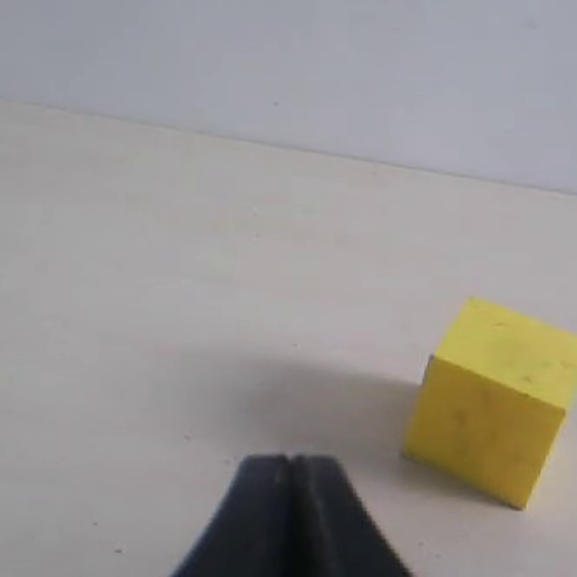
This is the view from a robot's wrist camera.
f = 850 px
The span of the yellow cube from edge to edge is 2.3 in.
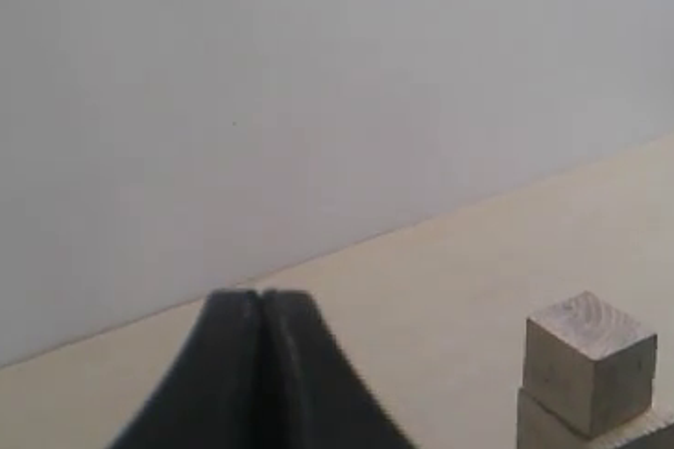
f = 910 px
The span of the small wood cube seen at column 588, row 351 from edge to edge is 2.4 in.
